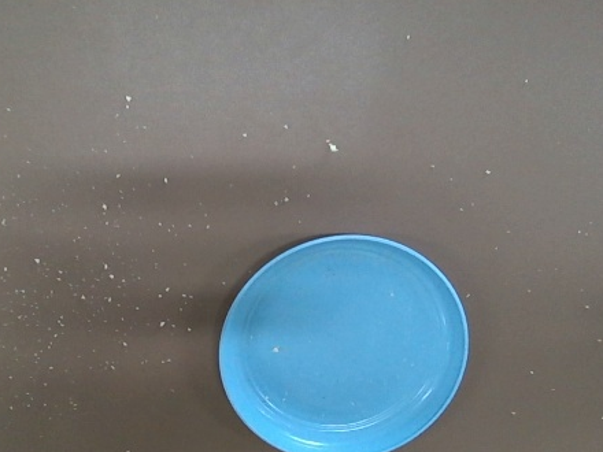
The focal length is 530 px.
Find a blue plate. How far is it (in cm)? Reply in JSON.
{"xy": [346, 337], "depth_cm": 43.5}
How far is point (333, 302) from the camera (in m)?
0.425
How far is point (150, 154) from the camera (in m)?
0.397
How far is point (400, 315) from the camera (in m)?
0.428
